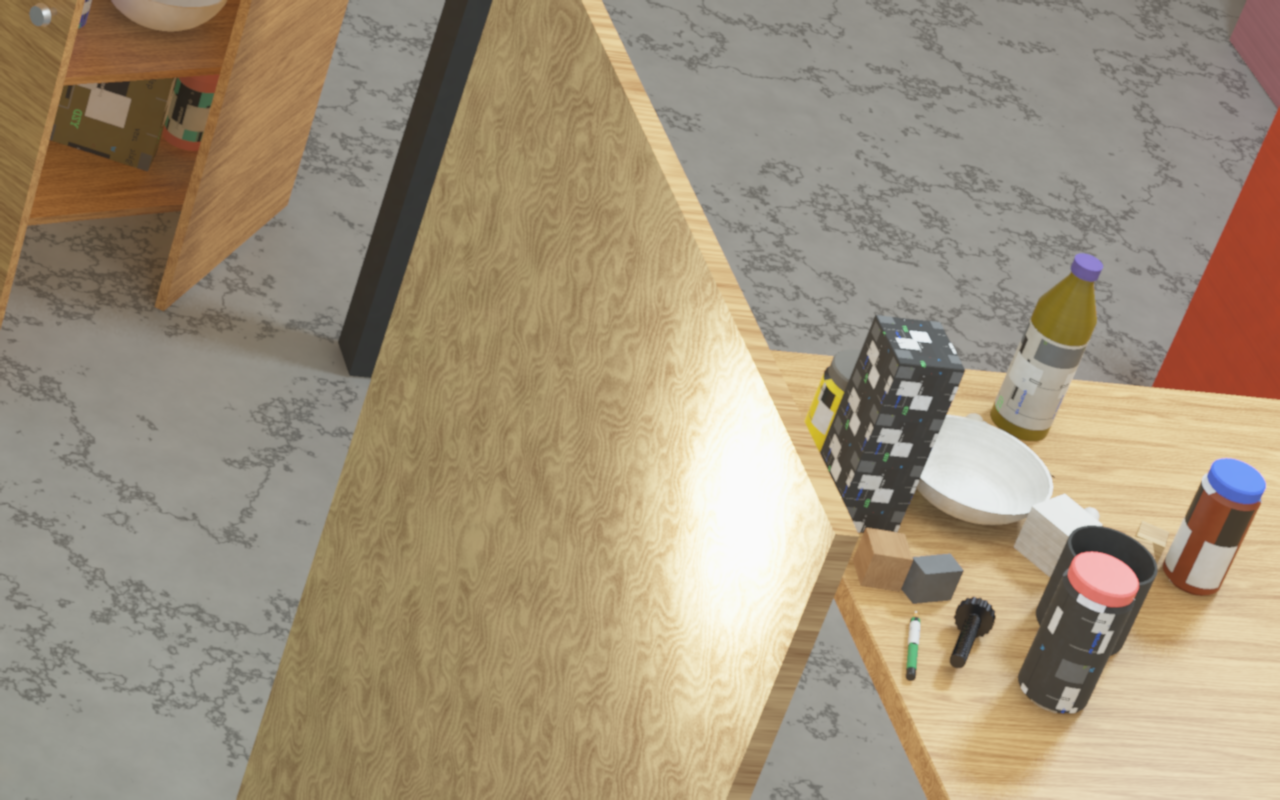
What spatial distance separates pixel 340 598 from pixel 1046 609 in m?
0.72

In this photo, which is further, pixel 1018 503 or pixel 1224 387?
pixel 1224 387

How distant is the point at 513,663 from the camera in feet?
11.37

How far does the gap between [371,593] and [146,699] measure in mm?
736

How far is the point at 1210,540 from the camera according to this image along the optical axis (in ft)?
12.52

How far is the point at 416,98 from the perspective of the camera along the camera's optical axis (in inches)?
196.61

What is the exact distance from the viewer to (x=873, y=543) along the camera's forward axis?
12.103 feet

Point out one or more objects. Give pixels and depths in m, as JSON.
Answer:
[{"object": "box", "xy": [890, 418], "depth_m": 3.691}, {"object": "jar", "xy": [1214, 527], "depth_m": 3.809}]

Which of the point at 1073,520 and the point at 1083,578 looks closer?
the point at 1083,578

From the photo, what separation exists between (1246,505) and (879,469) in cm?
37.0

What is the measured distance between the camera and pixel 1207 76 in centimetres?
668.8

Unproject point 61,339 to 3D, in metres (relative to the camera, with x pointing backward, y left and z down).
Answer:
(-5.028, 0.744, -0.078)

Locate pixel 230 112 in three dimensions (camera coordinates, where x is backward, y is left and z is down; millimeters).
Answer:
(-5018, 526, -369)

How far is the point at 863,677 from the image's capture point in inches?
194.96

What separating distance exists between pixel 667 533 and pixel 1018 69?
3440mm

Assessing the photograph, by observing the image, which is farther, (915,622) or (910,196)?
(910,196)

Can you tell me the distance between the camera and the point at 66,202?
5271 mm

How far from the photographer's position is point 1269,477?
4.09m
